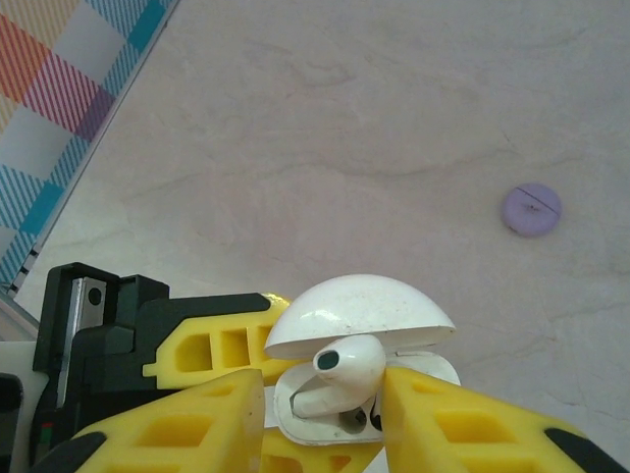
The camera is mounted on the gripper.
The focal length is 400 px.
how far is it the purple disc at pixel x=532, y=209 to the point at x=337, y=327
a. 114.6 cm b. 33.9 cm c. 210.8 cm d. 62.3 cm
b.
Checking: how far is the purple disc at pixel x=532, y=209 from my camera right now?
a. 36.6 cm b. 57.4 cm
a.
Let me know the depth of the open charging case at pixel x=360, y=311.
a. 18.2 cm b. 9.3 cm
b.
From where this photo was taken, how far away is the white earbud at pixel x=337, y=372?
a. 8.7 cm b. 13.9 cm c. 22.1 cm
a.
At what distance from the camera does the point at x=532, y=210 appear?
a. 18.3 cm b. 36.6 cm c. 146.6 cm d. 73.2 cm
b.
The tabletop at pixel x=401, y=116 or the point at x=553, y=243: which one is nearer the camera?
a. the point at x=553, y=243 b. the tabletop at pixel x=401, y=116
a.
